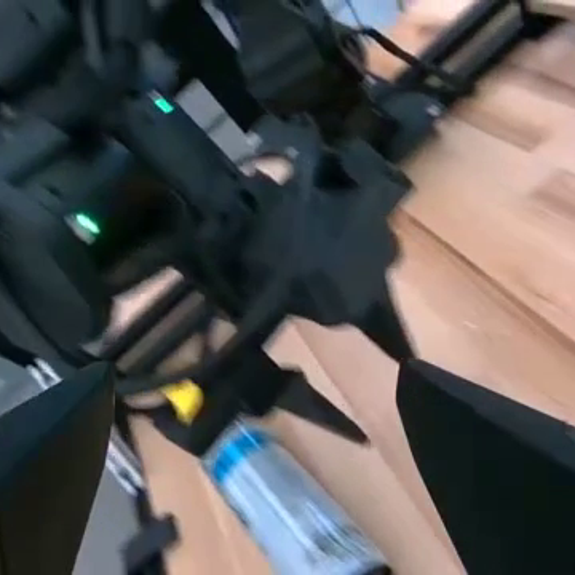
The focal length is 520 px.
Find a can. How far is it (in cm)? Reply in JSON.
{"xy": [307, 535], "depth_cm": 30.1}
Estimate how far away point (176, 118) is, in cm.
22.4
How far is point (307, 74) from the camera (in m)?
0.405
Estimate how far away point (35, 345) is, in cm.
19.2
